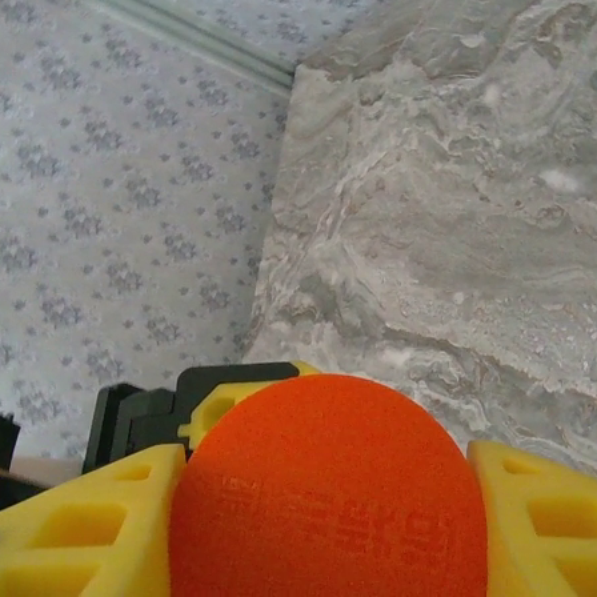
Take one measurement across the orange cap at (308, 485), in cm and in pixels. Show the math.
Physical size ≈ 4.5 cm
Edges: (179, 485), (479, 485)
Apparent size = 479 − 179 = 300 px
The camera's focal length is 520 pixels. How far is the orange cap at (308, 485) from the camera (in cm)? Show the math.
Distance from the camera = focal length × physical size ÷ apparent size = 520 × 4.5 ÷ 300 = 7.8 cm
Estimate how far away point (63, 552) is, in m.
0.061
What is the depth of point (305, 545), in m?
0.074
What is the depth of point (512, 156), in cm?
40.1
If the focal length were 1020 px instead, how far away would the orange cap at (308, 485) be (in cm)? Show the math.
Distance from the camera = focal length × physical size ÷ apparent size = 1020 × 4.5 ÷ 300 = 15.3 cm
